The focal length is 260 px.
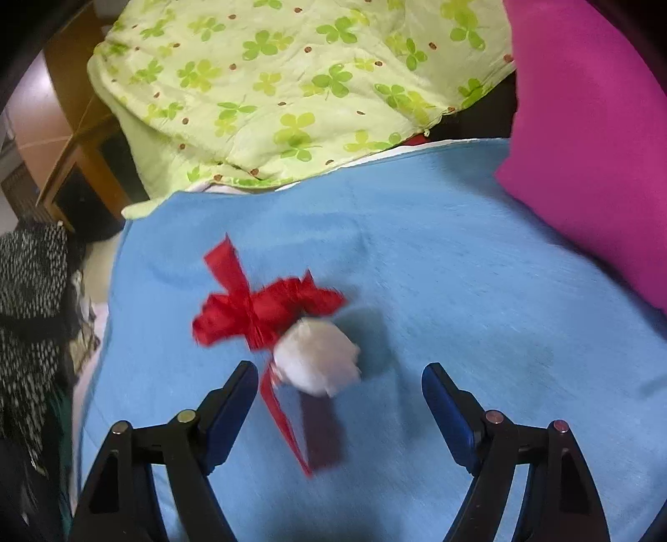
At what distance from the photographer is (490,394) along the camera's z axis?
0.444ft

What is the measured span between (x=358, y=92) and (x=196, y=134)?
15.35 inches

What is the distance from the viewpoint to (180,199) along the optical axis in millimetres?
379

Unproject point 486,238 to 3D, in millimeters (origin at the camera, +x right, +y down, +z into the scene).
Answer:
(146, -54, 217)

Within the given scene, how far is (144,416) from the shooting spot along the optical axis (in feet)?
0.694

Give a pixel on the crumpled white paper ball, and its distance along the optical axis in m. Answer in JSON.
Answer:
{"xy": [319, 361], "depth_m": 0.149}

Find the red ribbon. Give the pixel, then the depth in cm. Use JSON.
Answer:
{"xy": [254, 309], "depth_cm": 19.5}

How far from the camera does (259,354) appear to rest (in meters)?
0.217

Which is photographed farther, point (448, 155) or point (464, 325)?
point (448, 155)

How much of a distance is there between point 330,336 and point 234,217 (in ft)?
1.055

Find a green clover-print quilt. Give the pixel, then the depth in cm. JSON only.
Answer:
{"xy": [292, 83], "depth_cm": 46.5}

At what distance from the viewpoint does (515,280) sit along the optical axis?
0.178 m

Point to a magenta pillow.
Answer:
[583,146]

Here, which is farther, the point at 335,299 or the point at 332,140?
the point at 332,140

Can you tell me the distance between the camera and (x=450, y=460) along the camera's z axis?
120 millimetres

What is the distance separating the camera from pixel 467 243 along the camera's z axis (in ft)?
0.723

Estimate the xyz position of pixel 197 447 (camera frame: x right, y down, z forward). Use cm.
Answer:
(-4.5, 4.9, 6.2)

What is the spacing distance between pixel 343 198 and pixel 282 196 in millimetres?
135

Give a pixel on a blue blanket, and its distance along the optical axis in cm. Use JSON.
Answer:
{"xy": [458, 292], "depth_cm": 19.1}

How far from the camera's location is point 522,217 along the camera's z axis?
221mm

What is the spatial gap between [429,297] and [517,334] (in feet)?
0.257

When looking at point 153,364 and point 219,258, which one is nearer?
point 219,258
